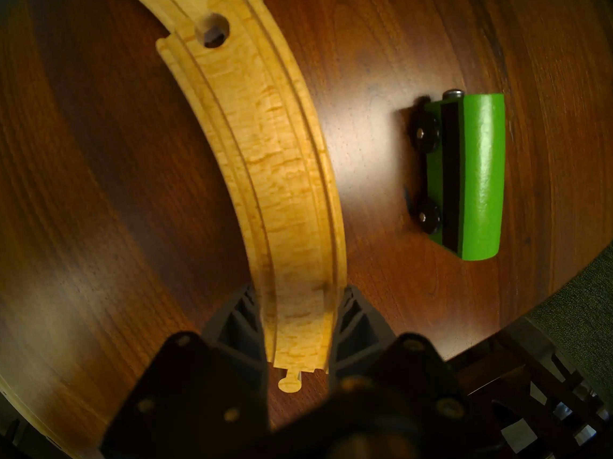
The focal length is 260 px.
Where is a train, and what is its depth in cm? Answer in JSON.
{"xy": [467, 175], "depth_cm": 10.1}
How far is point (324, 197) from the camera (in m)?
0.102
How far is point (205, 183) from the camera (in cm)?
12.5
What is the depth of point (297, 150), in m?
0.096
